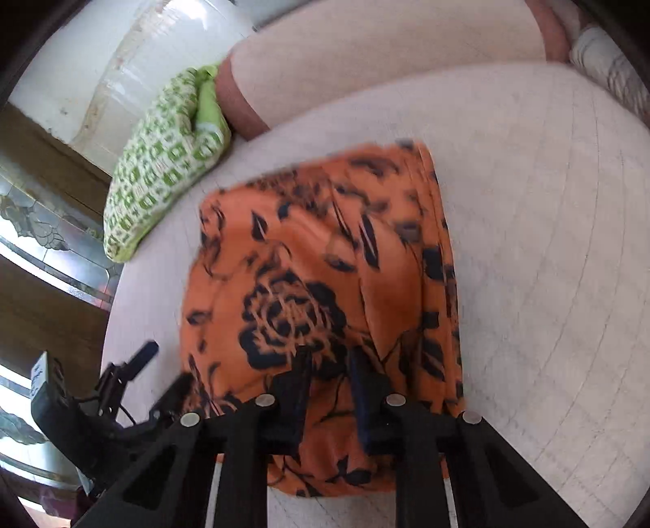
Q1. How far is the surface at (485, 257) from me, looking through this camera, in centimeters? Leave out the unit.
A1. 14.2

Q2. How far is the surface at (337, 249) from me, looking through this camera, in centimeters? Leave out the unit.
A2. 13.1

Q3. How far is the surface at (511, 240) from me, looking through this camera, in centimeters? Leave out the unit.
A3. 13.5

Q4. How far is the surface at (336, 475) from me, looking through this camera, in centimeters? Leave out the unit.
A4. 9.0

